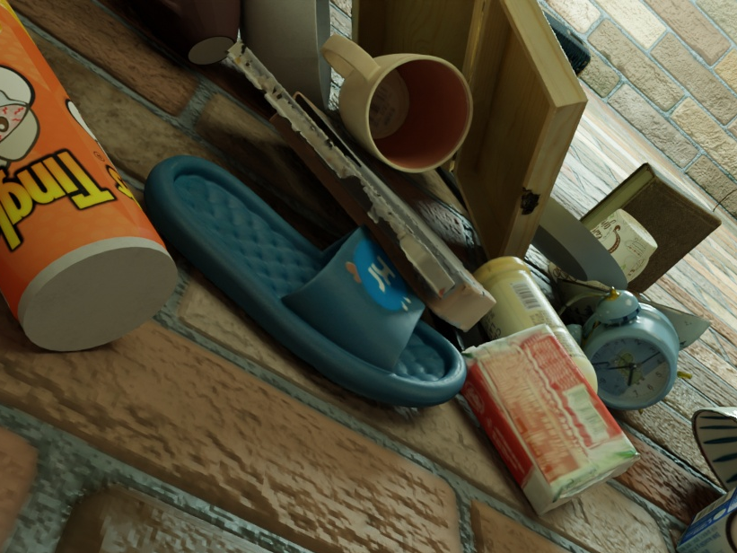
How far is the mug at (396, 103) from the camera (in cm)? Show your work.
Edge pixels: (338, 105), (472, 105)
Actual size ≈ 10.2 cm
Apparent size = 472 - 338 = 134 px
Focal length ≈ 820 px
Depth = focal length * actual size / apparent size = 820 * 10.2 / 134 = 62.4 cm
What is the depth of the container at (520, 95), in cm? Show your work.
Edge pixels: (520, 0), (520, 191)
Actual size ≈ 21.6 cm
Apparent size = 191 - 0 = 191 px
Depth = focal length * actual size / apparent size = 820 * 21.6 / 191 = 92.7 cm
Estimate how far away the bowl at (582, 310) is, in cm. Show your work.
Edge pixels: (556, 289), (708, 328)
Actual size ≈ 15.2 cm
Apparent size = sqrt((708 - 556)^2 + (328 - 289)^2) = 157 px
Depth = focal length * actual size / apparent size = 820 * 15.2 / 157 = 79.4 cm
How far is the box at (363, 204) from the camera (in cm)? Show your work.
Edge pixels: (234, 44), (477, 320)
Actual size ≈ 25.1 cm
Apparent size = sqrt((477 - 234)^2 + (320 - 44)^2) = 368 px
Depth = focal length * actual size / apparent size = 820 * 25.1 / 368 = 55.9 cm
